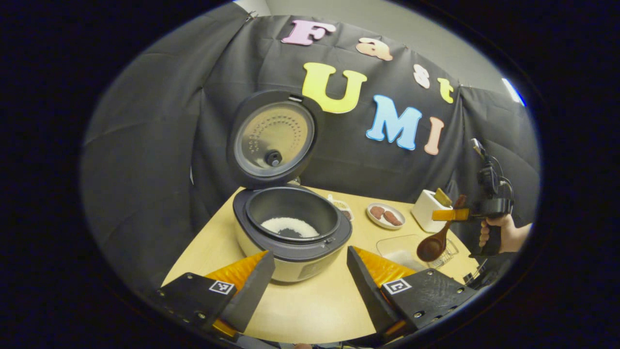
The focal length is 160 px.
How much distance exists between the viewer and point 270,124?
31.9cm

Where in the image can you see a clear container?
(399,247)

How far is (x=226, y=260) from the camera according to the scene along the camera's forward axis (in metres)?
0.29

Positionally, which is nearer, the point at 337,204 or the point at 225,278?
the point at 225,278

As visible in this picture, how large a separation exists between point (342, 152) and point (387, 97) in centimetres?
47.2

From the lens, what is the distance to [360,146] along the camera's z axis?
0.81 m

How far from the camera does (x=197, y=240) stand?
313 mm

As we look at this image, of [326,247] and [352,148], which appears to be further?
[352,148]

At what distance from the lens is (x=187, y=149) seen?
590 mm

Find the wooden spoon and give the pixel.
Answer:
(431, 248)

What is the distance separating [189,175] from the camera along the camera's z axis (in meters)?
0.64

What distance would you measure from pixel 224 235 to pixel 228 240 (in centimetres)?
2.3

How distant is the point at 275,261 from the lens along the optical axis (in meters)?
0.22

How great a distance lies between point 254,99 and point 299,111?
12.3 centimetres

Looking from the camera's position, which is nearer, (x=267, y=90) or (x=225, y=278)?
(x=225, y=278)

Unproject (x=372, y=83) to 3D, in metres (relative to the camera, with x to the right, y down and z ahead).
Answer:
(0.348, -0.607, 0.657)

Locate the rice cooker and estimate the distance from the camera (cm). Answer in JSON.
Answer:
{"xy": [290, 228], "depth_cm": 41.5}

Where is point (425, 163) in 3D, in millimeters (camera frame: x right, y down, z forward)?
(827, -125, 891)

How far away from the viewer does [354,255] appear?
117mm

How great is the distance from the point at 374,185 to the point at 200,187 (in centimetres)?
109.7
